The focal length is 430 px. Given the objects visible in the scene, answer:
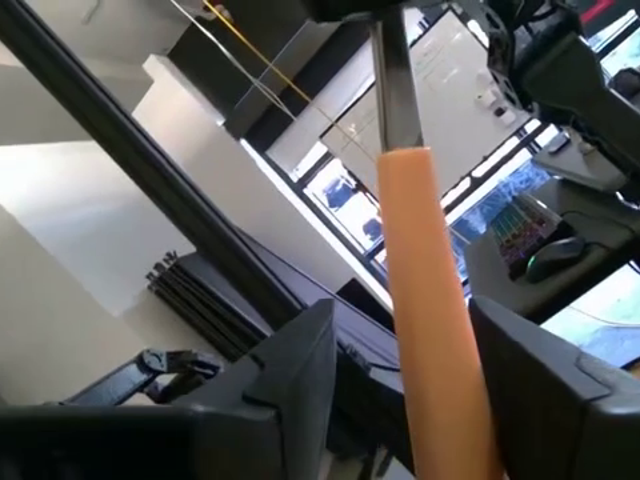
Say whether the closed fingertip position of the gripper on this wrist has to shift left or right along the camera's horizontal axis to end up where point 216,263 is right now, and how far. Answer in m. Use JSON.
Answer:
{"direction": "left", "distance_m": 0.122}

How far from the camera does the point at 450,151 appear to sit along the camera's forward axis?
2785mm

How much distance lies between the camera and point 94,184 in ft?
9.937

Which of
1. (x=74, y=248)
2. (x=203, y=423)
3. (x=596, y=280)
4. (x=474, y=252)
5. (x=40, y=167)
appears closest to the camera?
(x=203, y=423)

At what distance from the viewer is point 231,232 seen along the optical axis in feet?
1.428

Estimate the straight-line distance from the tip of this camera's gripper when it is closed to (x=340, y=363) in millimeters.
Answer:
348

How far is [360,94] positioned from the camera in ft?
10.021

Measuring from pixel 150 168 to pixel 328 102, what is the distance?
286.5 centimetres

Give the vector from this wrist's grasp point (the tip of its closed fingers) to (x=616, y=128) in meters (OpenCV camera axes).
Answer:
(0.247, -0.120, 0.256)

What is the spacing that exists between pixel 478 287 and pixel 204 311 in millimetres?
2053

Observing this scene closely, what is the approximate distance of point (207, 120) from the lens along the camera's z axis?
3303mm

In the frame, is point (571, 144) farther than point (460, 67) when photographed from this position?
No

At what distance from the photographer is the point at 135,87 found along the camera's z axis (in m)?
3.091

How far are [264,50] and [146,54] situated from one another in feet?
2.779

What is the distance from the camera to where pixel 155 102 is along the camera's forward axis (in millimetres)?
3362

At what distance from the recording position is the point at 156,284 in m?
2.728

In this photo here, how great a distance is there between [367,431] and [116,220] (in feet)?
9.370

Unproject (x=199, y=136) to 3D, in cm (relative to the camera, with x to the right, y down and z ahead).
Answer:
(-89.6, -77.7, 334.4)

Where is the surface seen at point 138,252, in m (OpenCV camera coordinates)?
(-1.145, 0.080, 2.858)

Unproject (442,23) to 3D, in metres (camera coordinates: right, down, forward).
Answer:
(0.764, -1.355, 2.627)

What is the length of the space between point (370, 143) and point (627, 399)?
314.8 centimetres

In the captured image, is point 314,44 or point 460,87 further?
point 314,44

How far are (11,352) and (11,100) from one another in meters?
1.420

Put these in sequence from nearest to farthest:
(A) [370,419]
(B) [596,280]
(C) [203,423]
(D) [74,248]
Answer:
1. (C) [203,423]
2. (A) [370,419]
3. (B) [596,280]
4. (D) [74,248]

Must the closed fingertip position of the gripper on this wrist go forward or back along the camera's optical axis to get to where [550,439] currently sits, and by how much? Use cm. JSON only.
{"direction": "back", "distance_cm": 4.2}

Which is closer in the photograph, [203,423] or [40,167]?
[203,423]

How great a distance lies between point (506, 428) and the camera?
81 mm
